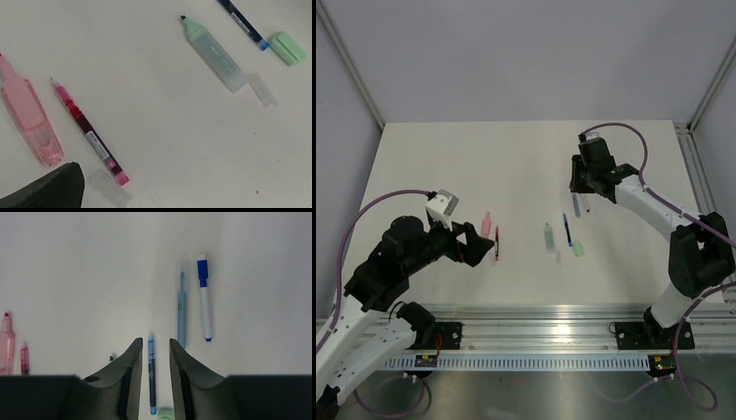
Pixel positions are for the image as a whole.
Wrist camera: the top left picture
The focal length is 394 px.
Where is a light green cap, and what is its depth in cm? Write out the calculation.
Position in the image: (287, 47)
Endpoints: (273, 34), (299, 62)
Span in pixels = sqrt((299 - 273)^2 + (62 - 34)^2) = 38 px
True span ≈ 4.4 cm
Distance = focal length * true span / span in pixels = 394 * 4.4 / 38 = 45.6 cm
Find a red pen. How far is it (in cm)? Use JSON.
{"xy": [90, 140], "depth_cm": 36.0}
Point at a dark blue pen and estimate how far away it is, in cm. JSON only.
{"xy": [231, 10], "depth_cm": 45.5}
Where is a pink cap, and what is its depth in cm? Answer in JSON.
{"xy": [27, 115], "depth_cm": 34.5}
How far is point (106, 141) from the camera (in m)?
0.370
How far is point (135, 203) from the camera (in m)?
0.361
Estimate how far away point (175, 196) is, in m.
0.375
